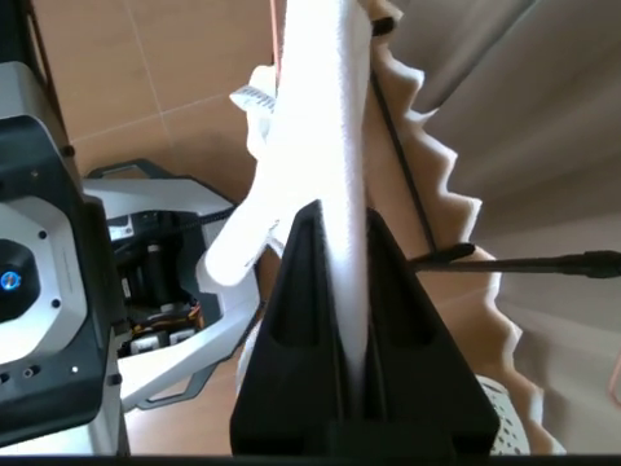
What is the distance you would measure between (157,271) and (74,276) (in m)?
0.690

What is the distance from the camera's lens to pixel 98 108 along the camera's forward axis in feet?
3.938

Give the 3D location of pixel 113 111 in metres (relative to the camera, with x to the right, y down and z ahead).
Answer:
(-0.574, -0.352, 1.203)

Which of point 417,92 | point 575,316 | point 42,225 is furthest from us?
point 417,92

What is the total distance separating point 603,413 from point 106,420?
44.57 inches

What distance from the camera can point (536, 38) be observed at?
30.20 inches

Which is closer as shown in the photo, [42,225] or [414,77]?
[42,225]

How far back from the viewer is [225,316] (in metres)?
0.987

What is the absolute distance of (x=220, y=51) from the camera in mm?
1230

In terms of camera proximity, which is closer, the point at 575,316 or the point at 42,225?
the point at 42,225

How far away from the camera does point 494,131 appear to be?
1.020 metres

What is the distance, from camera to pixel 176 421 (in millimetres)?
1193

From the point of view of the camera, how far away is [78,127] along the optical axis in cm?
119.4

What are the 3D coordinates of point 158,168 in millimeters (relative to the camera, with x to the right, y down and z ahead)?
(-410, -173, 1121)

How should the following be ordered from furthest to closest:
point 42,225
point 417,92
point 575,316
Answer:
point 417,92 > point 575,316 > point 42,225

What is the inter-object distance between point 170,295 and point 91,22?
844 mm

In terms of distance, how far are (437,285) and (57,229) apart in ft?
3.508

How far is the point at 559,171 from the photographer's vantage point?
2.760 feet

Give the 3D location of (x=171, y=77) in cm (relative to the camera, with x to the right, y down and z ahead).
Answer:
(-40.9, -45.8, 121.9)

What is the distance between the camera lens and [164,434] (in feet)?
3.901

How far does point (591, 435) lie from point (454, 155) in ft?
2.738

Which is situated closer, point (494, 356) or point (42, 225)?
point (42, 225)

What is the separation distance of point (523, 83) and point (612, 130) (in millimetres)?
232
